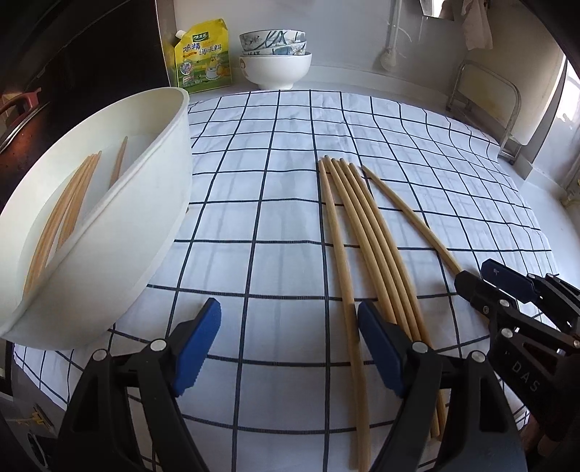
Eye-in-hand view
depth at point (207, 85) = 368 millimeters
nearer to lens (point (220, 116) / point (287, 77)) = point (220, 116)
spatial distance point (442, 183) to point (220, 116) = 301 millimeters
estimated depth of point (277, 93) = 285 millimeters
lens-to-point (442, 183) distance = 199 millimeters
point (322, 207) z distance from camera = 170 millimeters
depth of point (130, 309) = 119 millimeters
